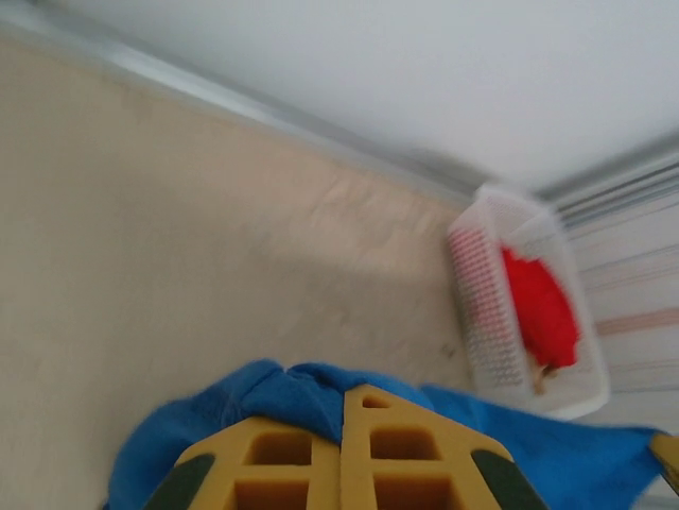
Seen from the camera, pixel (174, 174) lies at a depth of 43.3 cm.
Seen from the camera, pixel (291, 470) lies at a depth of 6.0 cm.
Seen from the camera, pixel (385, 373) lies at a depth of 52.9 cm.
Seen from the camera, pixel (619, 361) lies at a depth of 77.2 cm.
Seen from the camera, pixel (612, 299) lies at a depth of 79.8 cm.
Seen from the camera, pixel (210, 209) lies at a depth of 44.7 cm.
Pixel (532, 54) sits 56.7 cm from the camera.
